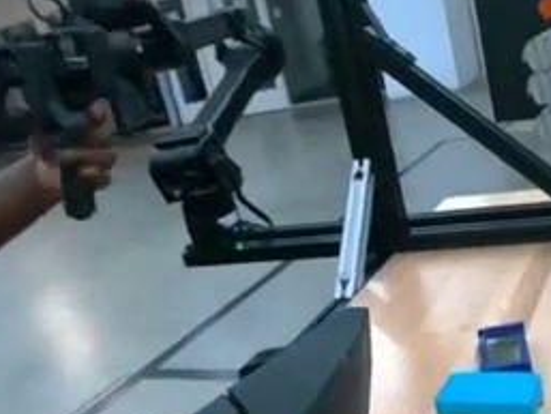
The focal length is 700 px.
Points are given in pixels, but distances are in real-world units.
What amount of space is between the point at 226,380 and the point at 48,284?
2009 millimetres

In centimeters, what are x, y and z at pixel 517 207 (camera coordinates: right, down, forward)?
(25.7, 0.0, 70.3)

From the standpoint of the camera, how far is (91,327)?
3279mm

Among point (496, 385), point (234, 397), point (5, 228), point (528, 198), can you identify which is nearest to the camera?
point (234, 397)

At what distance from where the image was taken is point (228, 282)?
11.038 ft

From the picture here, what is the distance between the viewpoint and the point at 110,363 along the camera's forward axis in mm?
2821

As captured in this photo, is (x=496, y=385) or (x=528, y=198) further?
(x=528, y=198)

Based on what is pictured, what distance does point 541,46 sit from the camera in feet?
8.297

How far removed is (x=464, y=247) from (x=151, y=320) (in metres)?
2.576

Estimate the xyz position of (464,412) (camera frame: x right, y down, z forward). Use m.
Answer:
(0.115, 0.127, 0.410)

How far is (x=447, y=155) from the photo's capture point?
369.6 centimetres

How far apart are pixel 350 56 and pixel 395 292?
23.7cm

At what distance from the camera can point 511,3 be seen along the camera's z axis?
3.978 metres

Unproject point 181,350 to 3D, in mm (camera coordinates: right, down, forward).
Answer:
(-341, 545, 2745)

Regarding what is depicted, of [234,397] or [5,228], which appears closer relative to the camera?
[234,397]

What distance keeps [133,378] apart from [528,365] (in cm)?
234.8

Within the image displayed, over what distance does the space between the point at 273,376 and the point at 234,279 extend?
331.3 cm

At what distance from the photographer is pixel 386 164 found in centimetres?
71.6

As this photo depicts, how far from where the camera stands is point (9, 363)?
3.115 metres

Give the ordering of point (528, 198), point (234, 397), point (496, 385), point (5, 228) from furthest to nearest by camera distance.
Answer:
point (528, 198) > point (5, 228) > point (496, 385) > point (234, 397)

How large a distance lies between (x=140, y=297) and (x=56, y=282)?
813mm

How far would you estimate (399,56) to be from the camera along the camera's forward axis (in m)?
0.673
